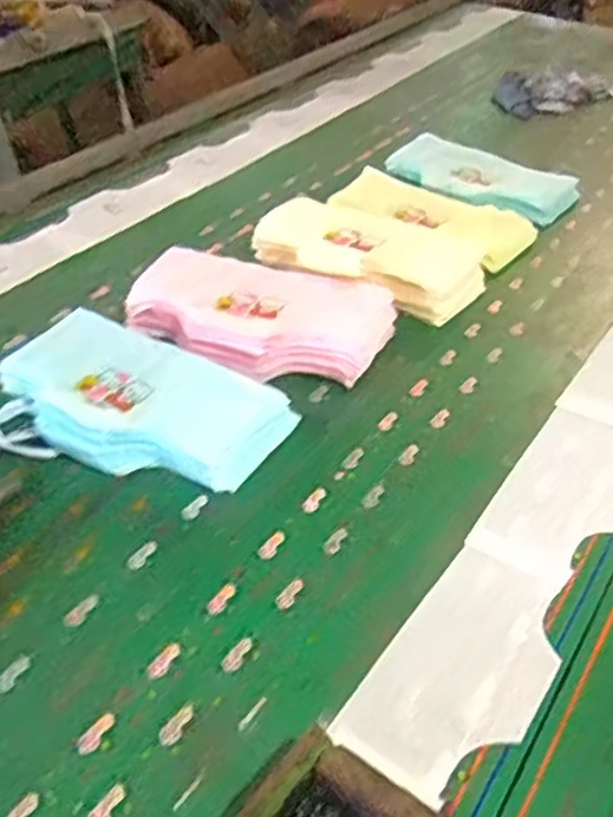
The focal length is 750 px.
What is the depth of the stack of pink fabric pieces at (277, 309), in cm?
98.1
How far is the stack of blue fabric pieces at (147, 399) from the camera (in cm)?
86.0
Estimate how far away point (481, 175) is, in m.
1.32
